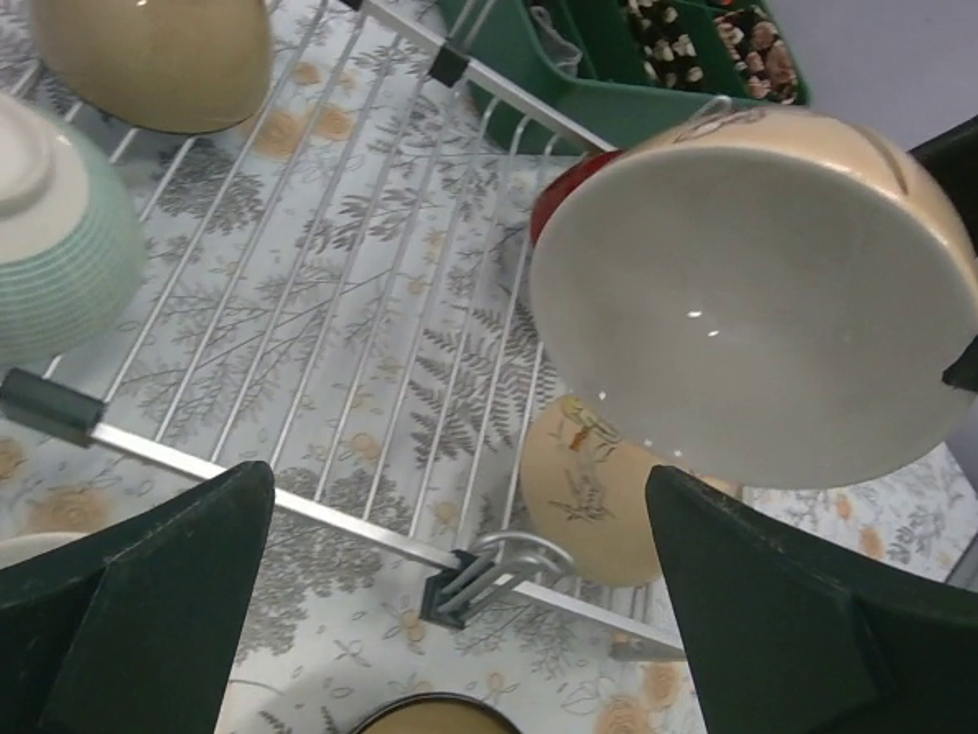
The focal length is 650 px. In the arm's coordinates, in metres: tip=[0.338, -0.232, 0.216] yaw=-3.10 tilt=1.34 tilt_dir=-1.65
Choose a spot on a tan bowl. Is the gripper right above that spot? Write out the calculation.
Tan bowl: pixel (758, 297)
Where the gripper would land: (272, 590)
Offset right in the image ≈ 0.076 m
Offset up in the image ≈ 0.056 m
Image right, in the arm's axes = (cos(yaw), sin(yaw)) = (cos(-3.10), sin(-3.10)) = (-0.999, -0.042)
Image up, in the arm's axes = (-sin(yaw), cos(yaw)) = (0.042, -0.999)
Move = offset right × image right + offset up × image up = 0.076 × (-0.999, -0.042) + 0.056 × (0.042, -0.999) = (-0.074, -0.059) m
New position = tip + move = (0.338, -0.232) + (-0.074, -0.059) = (0.264, -0.291) m
Distance to move = √((-0.074)² + (-0.059)²) = 0.095 m
Lined up (within 0.02 m)? 0.095 ≥ 0.02, so no
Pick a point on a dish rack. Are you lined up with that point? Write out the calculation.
Dish rack: pixel (330, 282)
Where the gripper would land: (272, 590)
Offset right in the image ≈ 0.009 m
Offset up in the image ≈ 0.174 m
Image right, in the arm's axes = (cos(yaw), sin(yaw)) = (cos(-3.10), sin(-3.10)) = (-0.999, -0.042)
Image up, in the arm's axes = (-sin(yaw), cos(yaw)) = (0.042, -0.999)
Move = offset right × image right + offset up × image up = 0.009 × (-0.999, -0.042) + 0.174 × (0.042, -0.999) = (-0.002, -0.174) m
New position = tip + move = (0.338, -0.232) + (-0.002, -0.174) = (0.336, -0.406) m
Distance to move = √((-0.002)² + (-0.174)²) = 0.174 m
Lined up (within 0.02 m)? 0.174 ≥ 0.02, so no
